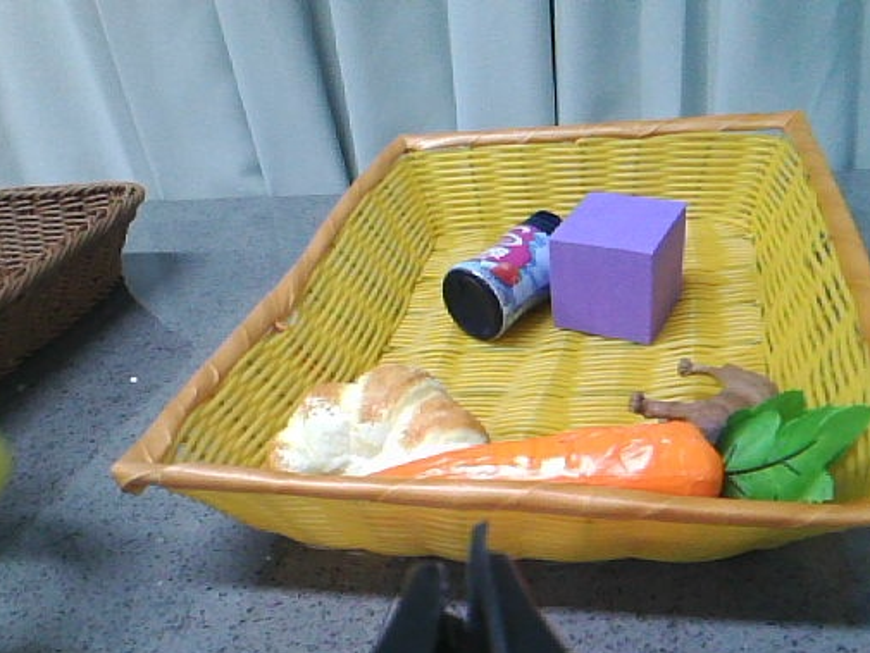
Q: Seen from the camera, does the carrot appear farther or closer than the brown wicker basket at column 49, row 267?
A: closer
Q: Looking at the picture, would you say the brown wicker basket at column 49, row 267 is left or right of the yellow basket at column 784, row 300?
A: left
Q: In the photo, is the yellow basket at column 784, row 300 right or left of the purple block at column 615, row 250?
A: right
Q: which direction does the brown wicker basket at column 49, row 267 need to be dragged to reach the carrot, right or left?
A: right
